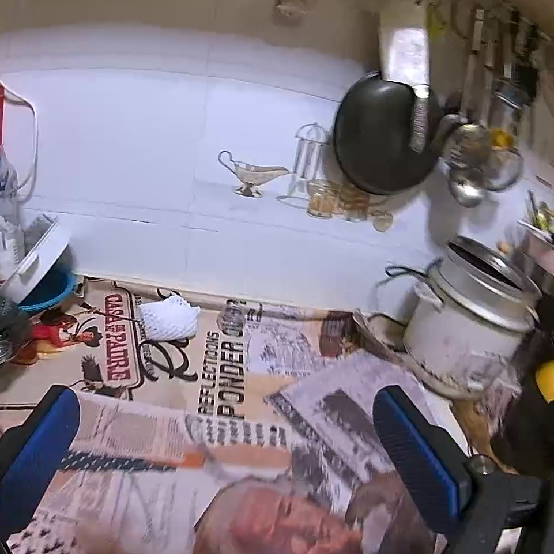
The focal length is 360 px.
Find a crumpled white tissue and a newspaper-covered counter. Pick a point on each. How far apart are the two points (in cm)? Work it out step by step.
Crumpled white tissue: at (167, 314), depth ~ 60.7 cm
Newspaper-covered counter: at (225, 436), depth ~ 46.0 cm
Offset across the image ~ 18.8 cm
Depth offset = 60.7 - 46.0 = 14.7 cm
Straight-line distance = sqrt(offset across the image**2 + depth offset**2) = sqrt(18.8**2 + 14.7**2) = 23.9 cm
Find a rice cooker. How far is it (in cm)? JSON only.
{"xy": [467, 314], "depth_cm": 50.8}
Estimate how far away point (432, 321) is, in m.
0.58
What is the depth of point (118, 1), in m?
0.45
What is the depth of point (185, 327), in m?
0.61
